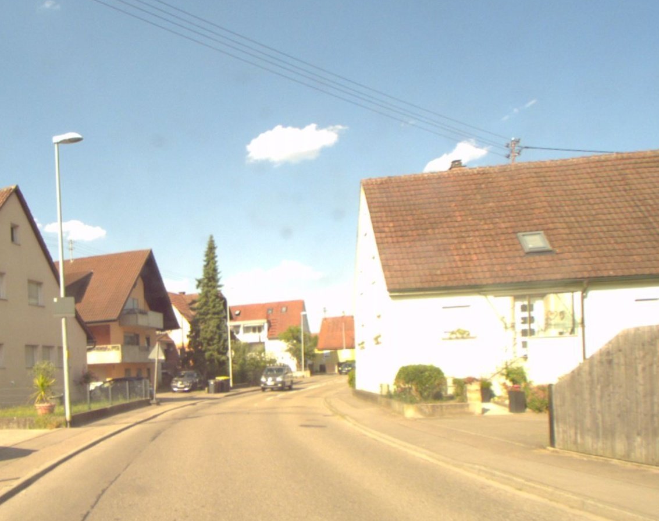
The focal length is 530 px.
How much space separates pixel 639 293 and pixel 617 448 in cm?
1528

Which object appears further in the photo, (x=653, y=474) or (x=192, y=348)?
(x=192, y=348)

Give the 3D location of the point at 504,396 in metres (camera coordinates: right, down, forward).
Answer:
(5.63, 4.70, 19.94)

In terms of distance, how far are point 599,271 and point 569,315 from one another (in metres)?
1.81

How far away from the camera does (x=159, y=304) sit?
4195 centimetres

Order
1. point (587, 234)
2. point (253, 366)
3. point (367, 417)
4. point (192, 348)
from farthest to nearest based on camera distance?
point (253, 366)
point (192, 348)
point (587, 234)
point (367, 417)

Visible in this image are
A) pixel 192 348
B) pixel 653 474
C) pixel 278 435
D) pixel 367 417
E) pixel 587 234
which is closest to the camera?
pixel 653 474

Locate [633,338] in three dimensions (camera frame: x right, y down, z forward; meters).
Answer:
(9.88, 2.98, 21.95)

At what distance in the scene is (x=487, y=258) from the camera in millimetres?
22974

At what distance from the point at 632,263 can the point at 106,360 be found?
2736 centimetres

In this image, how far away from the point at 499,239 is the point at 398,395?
29.3 feet

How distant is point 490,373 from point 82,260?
31622 mm

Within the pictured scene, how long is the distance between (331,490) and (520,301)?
14472 mm

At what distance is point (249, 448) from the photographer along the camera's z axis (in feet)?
40.5

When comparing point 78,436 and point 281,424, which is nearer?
point 78,436

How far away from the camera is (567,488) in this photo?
819cm

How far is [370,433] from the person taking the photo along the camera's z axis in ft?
50.6

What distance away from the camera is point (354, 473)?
377 inches

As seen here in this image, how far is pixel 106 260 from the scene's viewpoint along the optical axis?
1556 inches

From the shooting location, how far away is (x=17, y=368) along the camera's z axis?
18.9m

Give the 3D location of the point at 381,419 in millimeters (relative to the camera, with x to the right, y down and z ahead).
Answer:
(1674, 5370, 18637)

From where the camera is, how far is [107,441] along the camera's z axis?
1159cm

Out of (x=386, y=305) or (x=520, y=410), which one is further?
(x=386, y=305)
